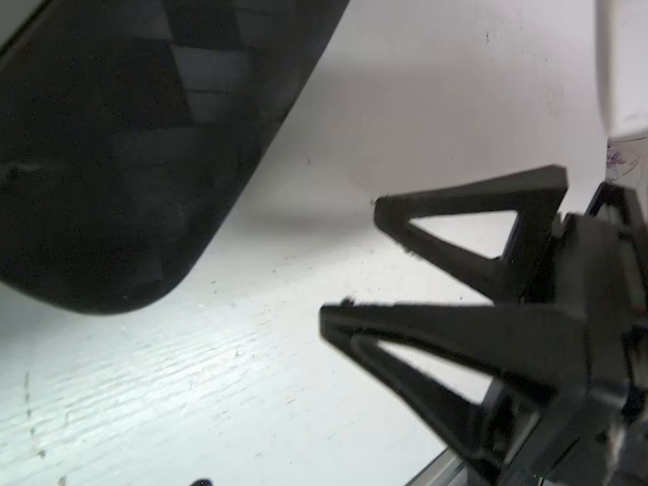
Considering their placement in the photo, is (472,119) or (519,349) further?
(472,119)

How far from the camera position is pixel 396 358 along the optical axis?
14.1 cm

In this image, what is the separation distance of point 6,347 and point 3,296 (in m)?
0.014

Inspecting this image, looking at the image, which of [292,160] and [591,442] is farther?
[292,160]

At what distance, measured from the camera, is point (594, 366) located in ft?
0.300

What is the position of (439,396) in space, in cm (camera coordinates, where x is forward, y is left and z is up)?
(13.5, -4.0, -5.0)

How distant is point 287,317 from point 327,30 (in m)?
0.120

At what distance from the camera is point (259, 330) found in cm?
18.9

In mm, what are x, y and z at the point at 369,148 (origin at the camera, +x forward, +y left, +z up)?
(214, -25, 45)

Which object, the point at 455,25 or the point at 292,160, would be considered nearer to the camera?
the point at 292,160

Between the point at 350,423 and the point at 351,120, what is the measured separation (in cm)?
15.2

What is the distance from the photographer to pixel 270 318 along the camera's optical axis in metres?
0.191

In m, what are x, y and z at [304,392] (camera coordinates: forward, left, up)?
(0.207, 0.008, -0.069)

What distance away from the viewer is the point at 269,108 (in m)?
0.171

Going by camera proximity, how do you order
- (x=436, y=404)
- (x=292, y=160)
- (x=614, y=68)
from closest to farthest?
1. (x=614, y=68)
2. (x=436, y=404)
3. (x=292, y=160)

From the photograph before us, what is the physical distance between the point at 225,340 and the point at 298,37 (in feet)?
0.385

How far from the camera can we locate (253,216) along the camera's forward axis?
0.181 metres

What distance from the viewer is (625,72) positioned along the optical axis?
0.077 metres

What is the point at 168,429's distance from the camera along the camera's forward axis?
17.2cm

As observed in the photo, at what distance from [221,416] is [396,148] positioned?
0.148 metres

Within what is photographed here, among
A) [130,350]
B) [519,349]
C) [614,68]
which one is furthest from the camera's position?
[130,350]

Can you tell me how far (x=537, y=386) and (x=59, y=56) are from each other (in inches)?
6.04

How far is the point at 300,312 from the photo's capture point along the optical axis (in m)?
0.200
